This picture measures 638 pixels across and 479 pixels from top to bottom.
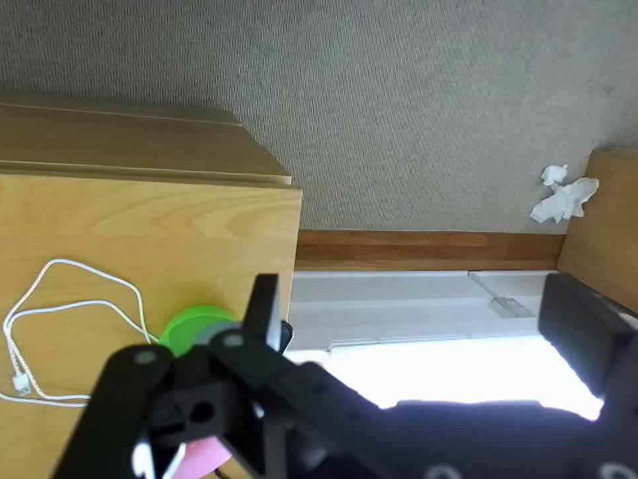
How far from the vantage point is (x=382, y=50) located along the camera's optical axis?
1.33m

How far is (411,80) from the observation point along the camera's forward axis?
138.8 cm

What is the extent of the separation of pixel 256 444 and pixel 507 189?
1662 millimetres

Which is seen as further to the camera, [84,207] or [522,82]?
[522,82]

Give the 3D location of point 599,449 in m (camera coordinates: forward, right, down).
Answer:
(0.074, 0.042, 0.032)

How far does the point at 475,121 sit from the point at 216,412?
152.2cm

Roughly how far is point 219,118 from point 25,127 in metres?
0.44

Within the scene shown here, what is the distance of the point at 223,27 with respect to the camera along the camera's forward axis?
120.3cm

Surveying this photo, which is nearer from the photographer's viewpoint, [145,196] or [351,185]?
[145,196]

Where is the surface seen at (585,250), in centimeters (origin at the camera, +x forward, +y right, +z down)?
(170.3, 92.5, 3.8)

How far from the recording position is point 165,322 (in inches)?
24.38

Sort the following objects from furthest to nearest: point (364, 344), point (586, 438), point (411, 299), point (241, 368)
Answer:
point (411, 299)
point (364, 344)
point (241, 368)
point (586, 438)

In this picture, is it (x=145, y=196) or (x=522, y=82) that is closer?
(x=145, y=196)

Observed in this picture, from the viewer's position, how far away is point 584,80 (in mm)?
1554

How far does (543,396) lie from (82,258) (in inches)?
36.01

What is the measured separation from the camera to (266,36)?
1237 millimetres

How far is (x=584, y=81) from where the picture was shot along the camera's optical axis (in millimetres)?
1554

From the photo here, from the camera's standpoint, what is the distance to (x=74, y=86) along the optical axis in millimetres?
1158

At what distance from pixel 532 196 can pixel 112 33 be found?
1.36 metres

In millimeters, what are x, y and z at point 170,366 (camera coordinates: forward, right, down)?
(106, -32, 28)

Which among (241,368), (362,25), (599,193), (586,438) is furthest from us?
(599,193)

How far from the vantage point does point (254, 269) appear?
627 mm

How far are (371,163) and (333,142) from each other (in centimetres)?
13.7
